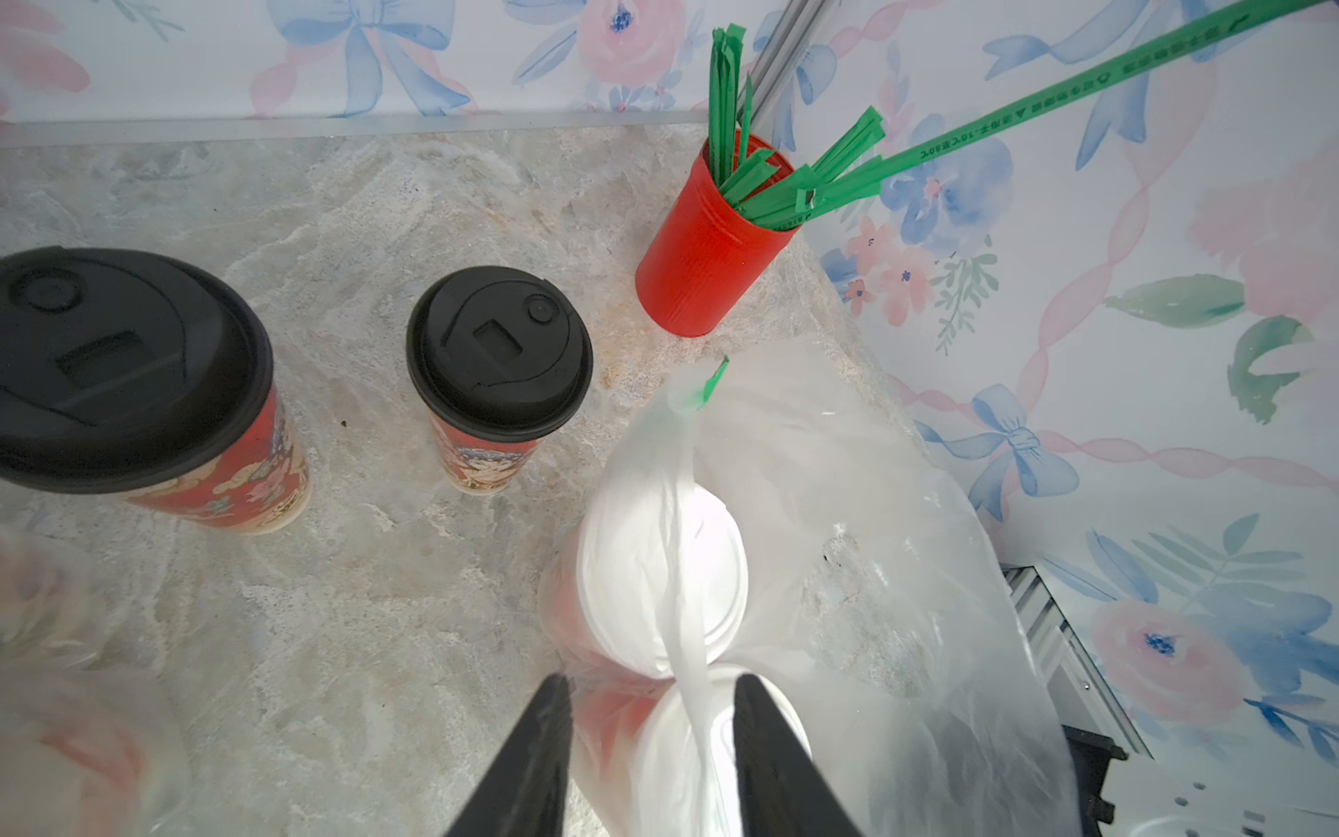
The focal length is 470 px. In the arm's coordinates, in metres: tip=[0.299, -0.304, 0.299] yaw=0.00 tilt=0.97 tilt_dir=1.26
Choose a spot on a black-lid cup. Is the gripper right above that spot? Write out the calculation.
Black-lid cup: pixel (499, 356)
Where the gripper would land: (499, 667)
Error right in the picture: about -0.037 m
Error up in the picture: about 0.126 m
Picture right, in the arm's axes = (cos(yaw), sin(yaw)) = (cos(0.00), sin(0.00)) = (1.000, 0.000)
Picture up, in the arm's axes = (-sin(yaw), cos(yaw)) = (0.000, 1.000)
Move = error right * picture right + error up * picture up = -0.037 * (1.000, 0.000) + 0.126 * (0.000, 1.000) = (-0.037, 0.126) m
New position = tip + move = (0.299, -0.304) + (-0.037, 0.126) = (0.262, -0.178) m
Distance to move = sqrt((-0.037)^2 + 0.126^2) = 0.131 m
Lined up (within 0.02 m)? 0.131 >= 0.02, so no
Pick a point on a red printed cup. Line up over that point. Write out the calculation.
Red printed cup: pixel (248, 492)
Where the gripper would land: (499, 667)
Error right in the picture: about -0.140 m
Error up in the picture: about 0.075 m
Picture right, in the arm's axes = (cos(yaw), sin(yaw)) = (cos(0.00), sin(0.00)) = (1.000, 0.000)
Picture up, in the arm's axes = (-sin(yaw), cos(yaw)) = (0.000, 1.000)
Move = error right * picture right + error up * picture up = -0.140 * (1.000, 0.000) + 0.075 * (0.000, 1.000) = (-0.140, 0.075) m
New position = tip + move = (0.299, -0.304) + (-0.140, 0.075) = (0.159, -0.229) m
Distance to move = sqrt((-0.140)^2 + 0.075^2) = 0.159 m
Already lined up (within 0.02 m)? 0.159 >= 0.02, so no
